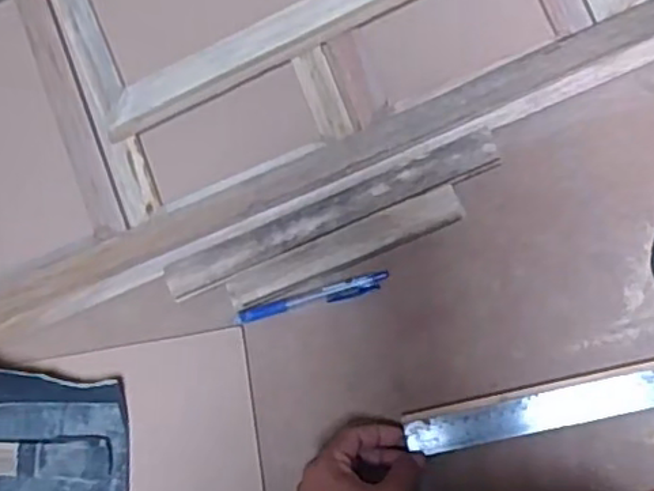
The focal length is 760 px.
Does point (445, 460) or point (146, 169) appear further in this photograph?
point (146, 169)

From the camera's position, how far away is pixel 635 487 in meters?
0.57

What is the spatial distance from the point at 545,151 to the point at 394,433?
10.39 inches

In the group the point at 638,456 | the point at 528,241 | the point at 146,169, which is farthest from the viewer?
the point at 146,169

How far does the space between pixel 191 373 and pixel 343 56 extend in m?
0.30

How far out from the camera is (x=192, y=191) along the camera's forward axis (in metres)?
0.68

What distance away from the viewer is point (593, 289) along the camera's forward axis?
1.985 feet

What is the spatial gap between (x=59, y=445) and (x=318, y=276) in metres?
0.27

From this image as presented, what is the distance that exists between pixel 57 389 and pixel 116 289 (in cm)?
9.8

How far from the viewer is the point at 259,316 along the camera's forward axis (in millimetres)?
653

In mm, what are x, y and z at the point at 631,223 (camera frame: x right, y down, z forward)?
(249, -17, 607)

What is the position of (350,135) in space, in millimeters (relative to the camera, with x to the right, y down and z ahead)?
(21, -89, 645)

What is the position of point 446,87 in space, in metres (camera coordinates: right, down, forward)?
(0.102, -0.130, 0.648)

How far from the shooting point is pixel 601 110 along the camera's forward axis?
2.051ft

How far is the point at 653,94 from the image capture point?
0.62 m

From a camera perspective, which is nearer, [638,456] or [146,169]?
[638,456]

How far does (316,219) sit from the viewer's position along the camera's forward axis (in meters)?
0.65

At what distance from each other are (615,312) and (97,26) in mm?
509

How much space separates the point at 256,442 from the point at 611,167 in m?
0.37

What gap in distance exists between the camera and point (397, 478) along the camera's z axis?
0.55m

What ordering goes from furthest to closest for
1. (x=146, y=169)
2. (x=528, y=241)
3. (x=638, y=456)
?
1. (x=146, y=169)
2. (x=528, y=241)
3. (x=638, y=456)

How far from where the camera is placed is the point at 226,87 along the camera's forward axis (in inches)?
26.93

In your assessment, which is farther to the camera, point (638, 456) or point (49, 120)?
point (49, 120)
